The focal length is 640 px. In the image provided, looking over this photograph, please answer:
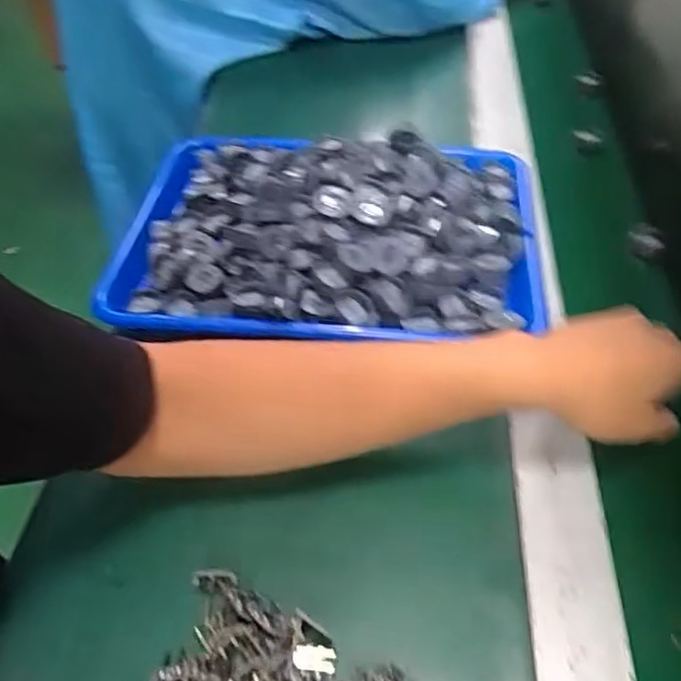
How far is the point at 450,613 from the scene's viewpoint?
13.80 inches

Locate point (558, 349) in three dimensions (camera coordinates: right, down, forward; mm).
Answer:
(127, 5, 370)

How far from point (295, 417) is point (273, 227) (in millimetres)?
194

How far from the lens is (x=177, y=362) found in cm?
36.5

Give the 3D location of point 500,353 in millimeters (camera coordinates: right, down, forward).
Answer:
(93, 8, 371)

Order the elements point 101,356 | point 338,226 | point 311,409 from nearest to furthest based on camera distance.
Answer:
point 101,356, point 311,409, point 338,226

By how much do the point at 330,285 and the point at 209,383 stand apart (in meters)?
0.145

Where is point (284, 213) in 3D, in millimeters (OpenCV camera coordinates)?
(-45, -101, 520)

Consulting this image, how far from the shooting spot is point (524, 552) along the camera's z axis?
0.363 m

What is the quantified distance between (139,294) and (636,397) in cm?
36.2

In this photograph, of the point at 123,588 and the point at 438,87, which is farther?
the point at 438,87

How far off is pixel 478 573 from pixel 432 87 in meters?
0.596

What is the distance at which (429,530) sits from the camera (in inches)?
14.89

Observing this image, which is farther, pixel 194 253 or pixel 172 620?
pixel 194 253

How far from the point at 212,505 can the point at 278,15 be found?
0.668 meters

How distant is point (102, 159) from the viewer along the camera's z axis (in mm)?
1100

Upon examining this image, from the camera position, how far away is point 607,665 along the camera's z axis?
324mm

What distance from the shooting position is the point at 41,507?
1.255 feet

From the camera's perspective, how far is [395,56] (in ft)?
2.849

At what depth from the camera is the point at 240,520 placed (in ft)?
1.265

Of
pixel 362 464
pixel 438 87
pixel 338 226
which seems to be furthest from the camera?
pixel 438 87

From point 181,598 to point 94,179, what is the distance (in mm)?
941
